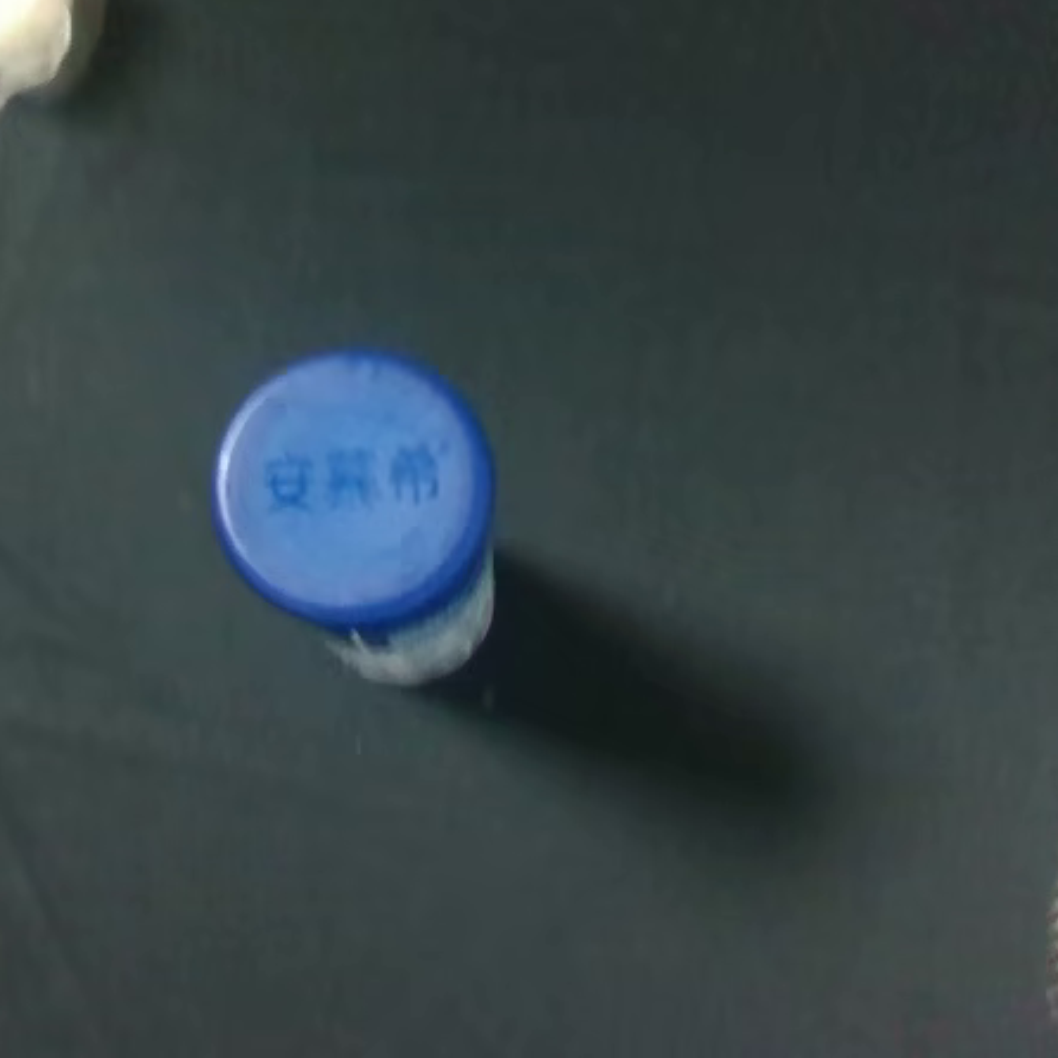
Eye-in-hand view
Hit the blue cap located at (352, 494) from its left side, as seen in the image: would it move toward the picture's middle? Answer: yes
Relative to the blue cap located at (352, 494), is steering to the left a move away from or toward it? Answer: toward
